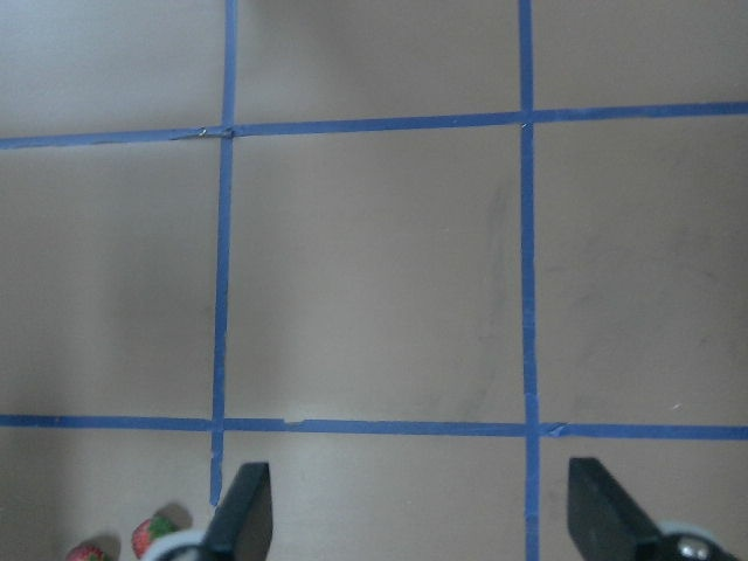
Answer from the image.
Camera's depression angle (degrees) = 82
